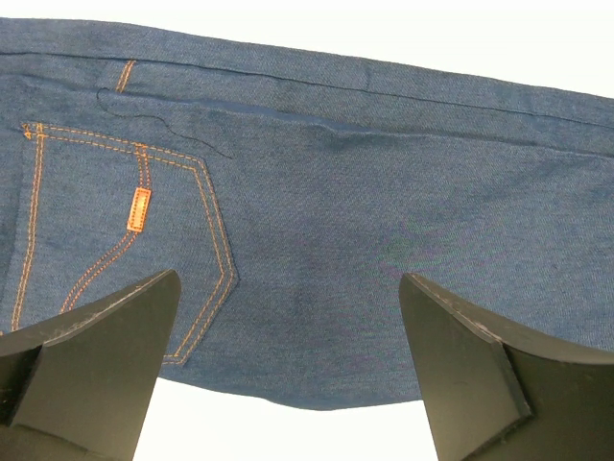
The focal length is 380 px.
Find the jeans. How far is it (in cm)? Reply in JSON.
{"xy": [293, 178], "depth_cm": 28.4}
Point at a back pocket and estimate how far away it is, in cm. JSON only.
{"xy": [116, 210], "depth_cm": 27.7}
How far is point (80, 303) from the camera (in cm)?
28.1
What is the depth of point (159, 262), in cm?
28.2
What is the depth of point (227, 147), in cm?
27.8
